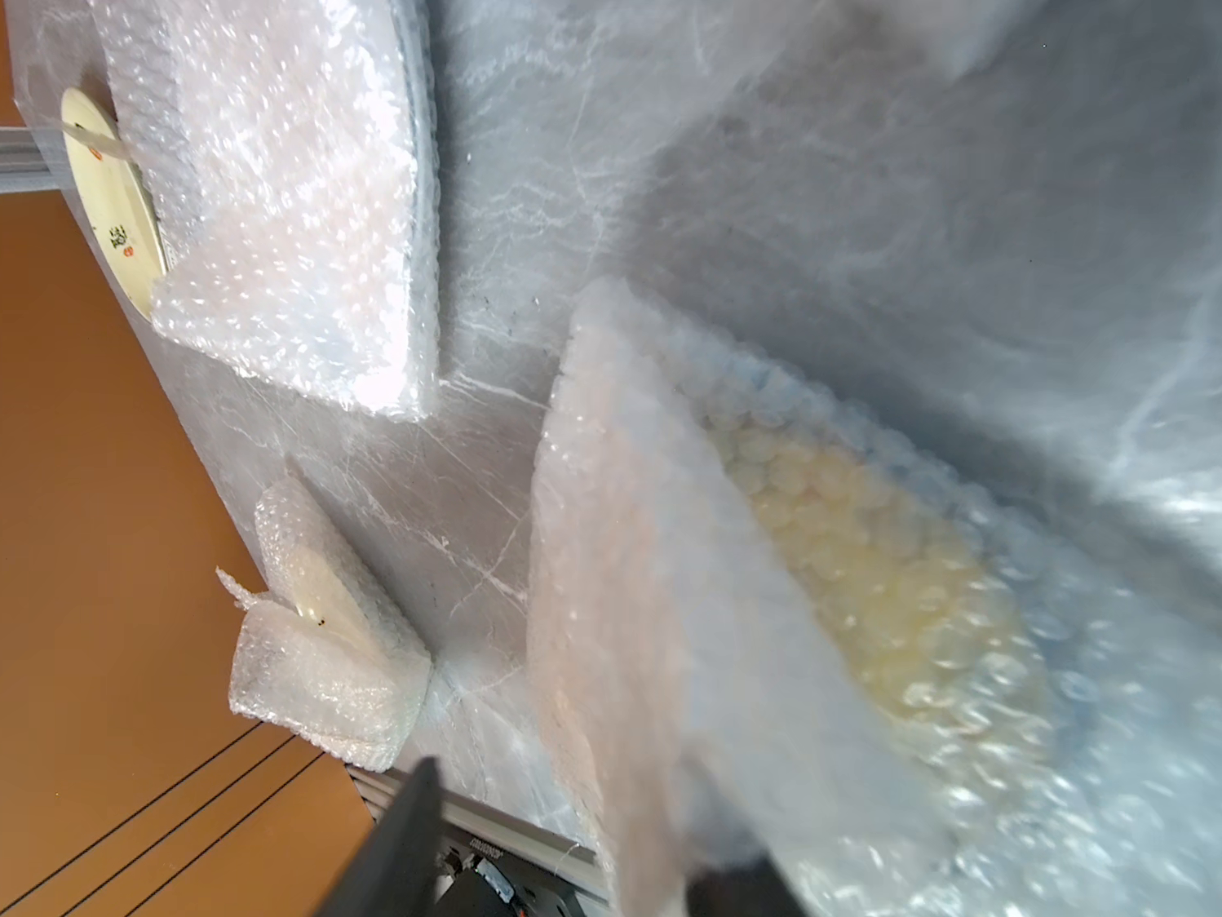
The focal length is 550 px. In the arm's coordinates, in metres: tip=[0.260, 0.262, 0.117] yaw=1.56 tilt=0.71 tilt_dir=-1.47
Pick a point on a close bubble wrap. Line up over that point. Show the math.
Close bubble wrap: at (275, 110)
Where the gripper would land: (797, 509)
Gap right in the image ≈ -0.185 m
Gap up in the image ≈ 0.097 m
Image right, in the arm's axes = (cos(yaw), sin(yaw)) = (cos(1.56), sin(1.56)) = (0.011, 1.000)
Image up, in the arm's axes = (-sin(yaw), cos(yaw)) = (-1.000, 0.011)
Move = gap right × image right + gap up × image up = -0.185 × (0.011, 1.000) + 0.097 × (-1.000, 0.011) = (-0.099, -0.184) m
New position = tip + move = (0.260, 0.262) + (-0.099, -0.184) = (0.161, 0.078) m
Distance to move = √((-0.099)² + (-0.184)²) = 0.209 m
Already lined up (within 0.02 m)? 0.209 ≥ 0.02, so no
